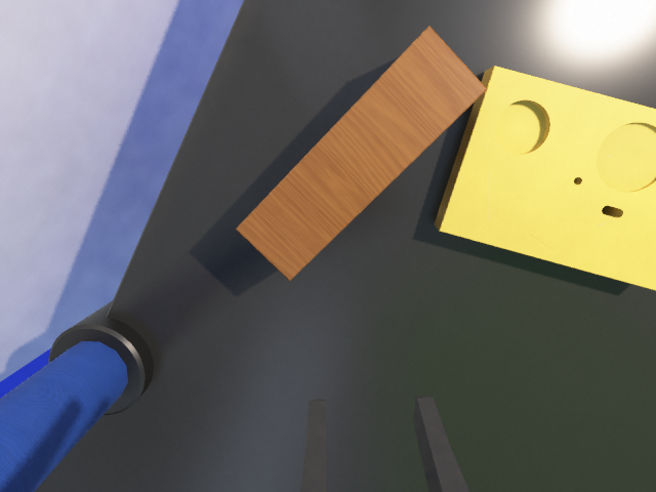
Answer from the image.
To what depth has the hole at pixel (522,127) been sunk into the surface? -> 8 millimetres
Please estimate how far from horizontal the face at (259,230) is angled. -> 0 deg
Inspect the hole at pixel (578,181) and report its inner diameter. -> 6 millimetres
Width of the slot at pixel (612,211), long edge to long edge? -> 7 millimetres
